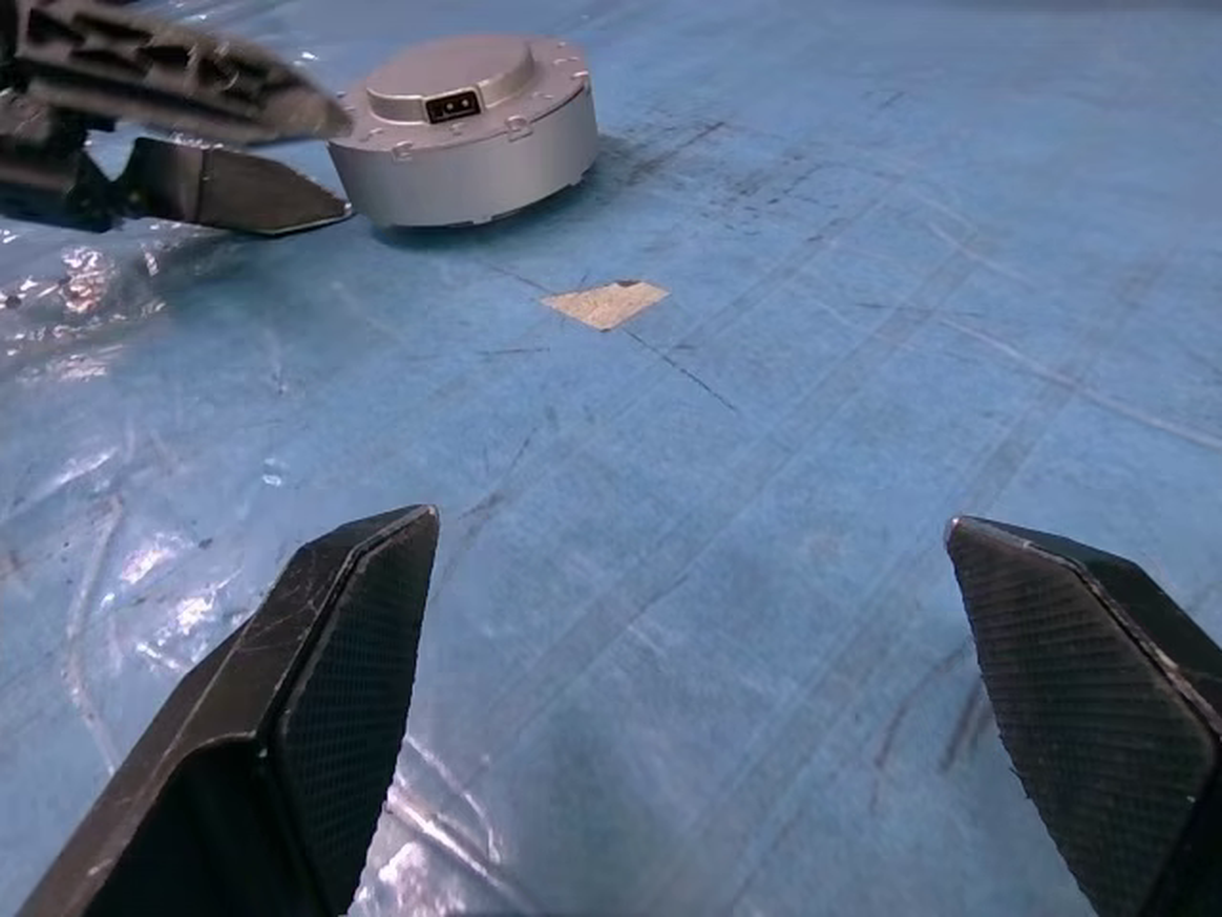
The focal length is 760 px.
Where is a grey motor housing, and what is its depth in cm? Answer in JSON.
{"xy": [472, 125], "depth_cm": 22.4}
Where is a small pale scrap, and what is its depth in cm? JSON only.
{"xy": [604, 306], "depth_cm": 21.1}
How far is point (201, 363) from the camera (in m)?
0.221
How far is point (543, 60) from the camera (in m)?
0.248
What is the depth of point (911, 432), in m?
0.160
